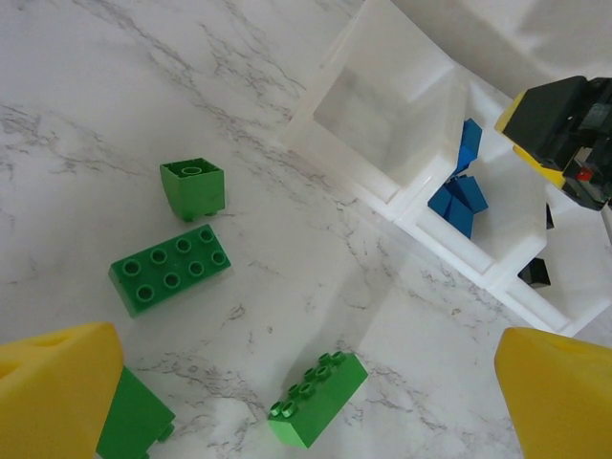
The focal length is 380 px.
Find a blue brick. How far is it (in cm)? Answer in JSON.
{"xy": [464, 188], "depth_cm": 38.5}
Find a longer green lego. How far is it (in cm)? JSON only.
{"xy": [139, 421], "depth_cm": 17.6}
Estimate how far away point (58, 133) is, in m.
0.234
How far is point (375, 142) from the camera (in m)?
0.390
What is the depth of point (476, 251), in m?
0.340
